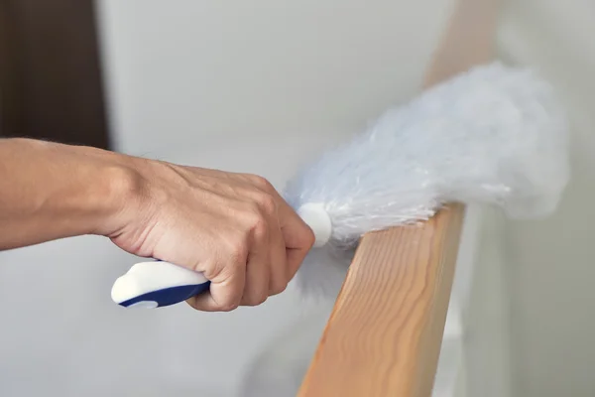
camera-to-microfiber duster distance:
823 mm.
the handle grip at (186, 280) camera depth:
712 mm.
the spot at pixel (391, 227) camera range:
819 mm.
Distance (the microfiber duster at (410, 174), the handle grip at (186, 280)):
213 mm.
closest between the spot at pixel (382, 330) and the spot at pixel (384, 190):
The spot at pixel (382, 330).
